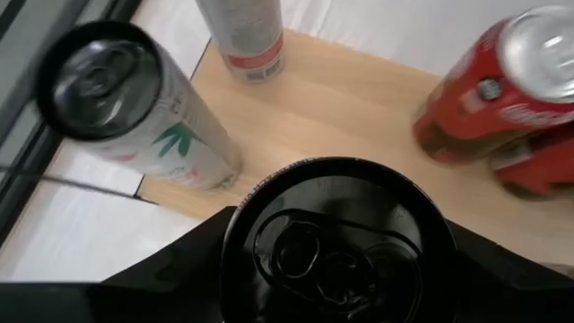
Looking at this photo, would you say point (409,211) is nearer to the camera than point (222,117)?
yes

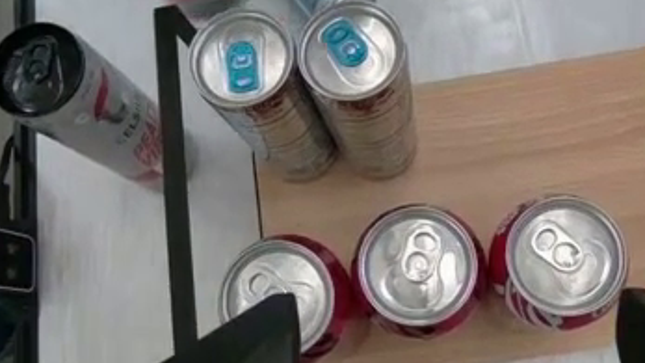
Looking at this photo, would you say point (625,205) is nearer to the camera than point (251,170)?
yes

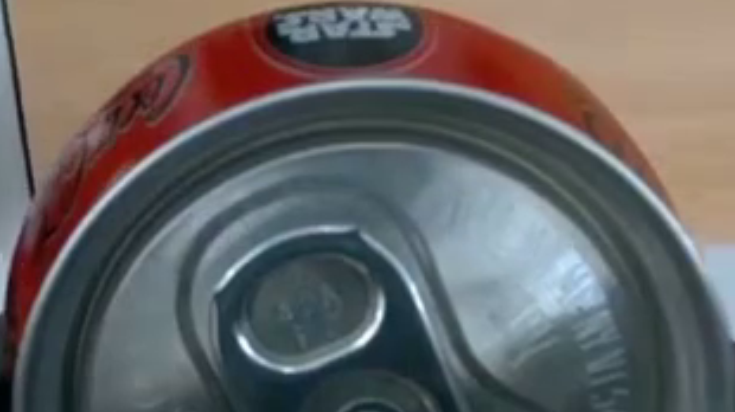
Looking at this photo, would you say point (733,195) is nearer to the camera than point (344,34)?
no

